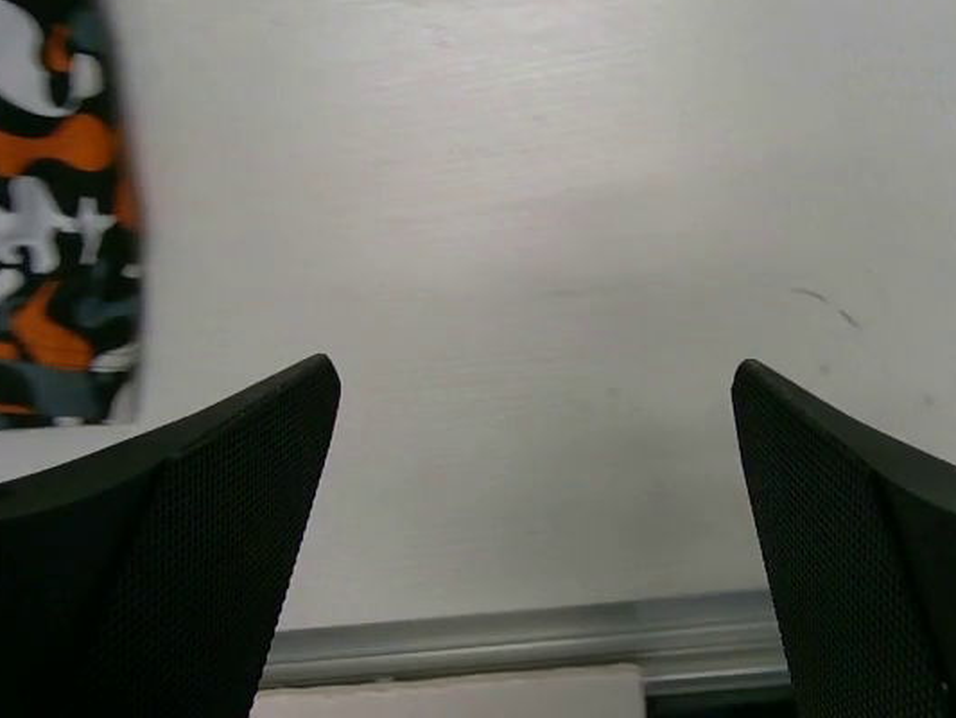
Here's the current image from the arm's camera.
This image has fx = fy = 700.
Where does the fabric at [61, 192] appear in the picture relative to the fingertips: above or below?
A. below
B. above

B. above

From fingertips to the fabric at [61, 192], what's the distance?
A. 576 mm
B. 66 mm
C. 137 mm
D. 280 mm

D. 280 mm

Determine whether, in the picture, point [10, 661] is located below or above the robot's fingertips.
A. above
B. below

B. below

